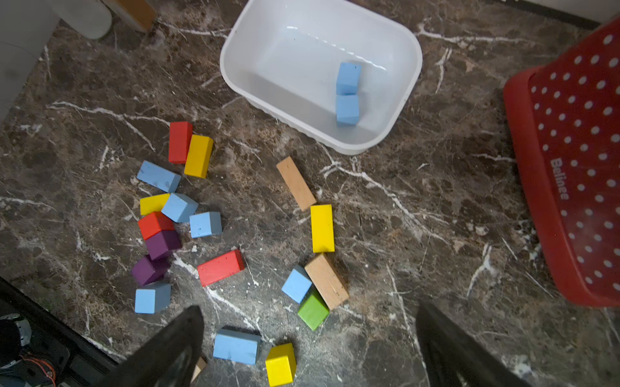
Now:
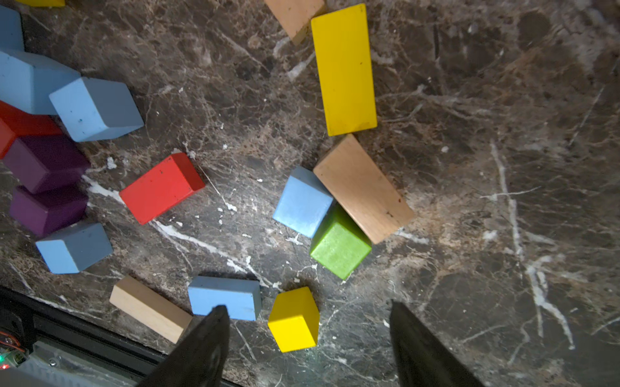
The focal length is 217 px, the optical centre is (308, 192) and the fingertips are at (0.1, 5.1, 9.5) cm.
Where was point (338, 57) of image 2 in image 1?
[320, 221]
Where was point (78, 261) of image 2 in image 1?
[156, 305]
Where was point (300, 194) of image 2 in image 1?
[296, 278]
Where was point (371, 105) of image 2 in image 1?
[332, 241]
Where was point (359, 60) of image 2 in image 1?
[328, 223]
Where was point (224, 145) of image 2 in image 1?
[261, 248]
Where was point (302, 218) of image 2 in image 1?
[296, 291]
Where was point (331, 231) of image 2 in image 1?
[309, 300]
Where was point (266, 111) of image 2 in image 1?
[285, 235]
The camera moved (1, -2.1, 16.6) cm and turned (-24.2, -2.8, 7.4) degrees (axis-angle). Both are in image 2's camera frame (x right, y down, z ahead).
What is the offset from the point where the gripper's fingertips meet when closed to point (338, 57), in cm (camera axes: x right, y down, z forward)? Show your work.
Match in image 1: (320, 221)
Lens distortion: small, but non-square pixels can throw off triangulation
Depth ~ 12.2 cm
Right of the camera ~ 1.7 cm
Down from the camera ~ -7.0 cm
From the fingertips = (right, down, depth) - fingertips = (1.7, -7.0, 12.2) - (0.1, 5.1, 9.5) = (1.6, -12.1, 2.7) cm
If I closed now, would that point be between the fingertips? no
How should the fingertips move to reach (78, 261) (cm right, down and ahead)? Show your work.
Match in image 1: (156, 305)
Lens distortion: small
Without the rotation = (156, 305) rotated by (24.2, 2.8, -7.4) degrees = (197, 218)
Disparity in x = 197 - 78 = 119 px
Pixels from centre = 197 - 308 = -111 px
Depth = (focal length * move right - pixels from centre * move ahead) / disparity = (217 * 1 - (-111) * 16.6) / 119 = (217 - (-1842.6)) / 119 = 2059.6 / 119 = 17.3 cm
Right of the camera ~ -18.4 cm
Down from the camera ~ 5.2 cm
From the fingertips = (right, down, depth) - fingertips = (-18.4, 5.2, 17.3) - (0.1, 5.1, 9.5) = (-18.5, 0.1, 7.8) cm
If I closed now, would that point be between the fingertips? no
